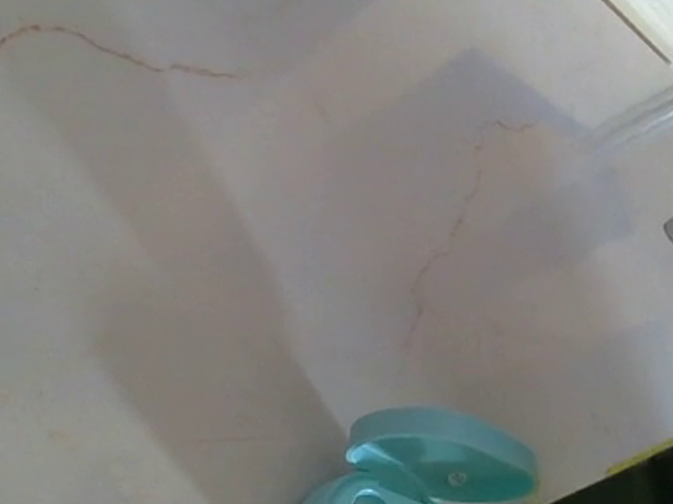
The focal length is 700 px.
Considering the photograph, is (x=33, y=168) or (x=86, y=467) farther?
(x=33, y=168)

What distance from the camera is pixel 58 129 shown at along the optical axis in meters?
0.185

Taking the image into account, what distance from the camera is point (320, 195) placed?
0.252 m

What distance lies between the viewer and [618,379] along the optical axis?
372mm

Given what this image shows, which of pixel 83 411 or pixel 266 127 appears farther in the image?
pixel 266 127

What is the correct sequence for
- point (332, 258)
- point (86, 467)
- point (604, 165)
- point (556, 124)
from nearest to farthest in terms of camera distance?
point (86, 467) < point (332, 258) < point (556, 124) < point (604, 165)

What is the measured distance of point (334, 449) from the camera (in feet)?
0.685

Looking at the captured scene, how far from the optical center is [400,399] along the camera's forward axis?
0.240m

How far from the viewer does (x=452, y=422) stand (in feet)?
0.568

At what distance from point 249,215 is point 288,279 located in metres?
0.024

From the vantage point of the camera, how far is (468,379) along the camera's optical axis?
0.895 ft

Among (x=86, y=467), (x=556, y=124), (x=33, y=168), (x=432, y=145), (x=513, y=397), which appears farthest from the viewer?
(x=556, y=124)

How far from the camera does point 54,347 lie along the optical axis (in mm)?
160

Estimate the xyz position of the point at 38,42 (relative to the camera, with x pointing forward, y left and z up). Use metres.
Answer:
(0.192, 0.080, 0.056)

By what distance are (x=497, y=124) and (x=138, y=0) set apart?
21.8 centimetres

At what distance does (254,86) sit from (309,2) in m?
0.068

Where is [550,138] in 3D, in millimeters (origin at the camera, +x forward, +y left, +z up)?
(433, -131, 69)

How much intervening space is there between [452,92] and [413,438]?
0.230 metres

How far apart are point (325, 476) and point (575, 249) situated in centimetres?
24.9

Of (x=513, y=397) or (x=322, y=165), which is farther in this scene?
(x=513, y=397)

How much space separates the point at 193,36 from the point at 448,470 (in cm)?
16.0

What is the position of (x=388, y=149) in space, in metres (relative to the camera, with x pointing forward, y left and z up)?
(0.296, -0.022, 0.042)

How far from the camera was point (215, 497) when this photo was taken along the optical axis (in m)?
0.174
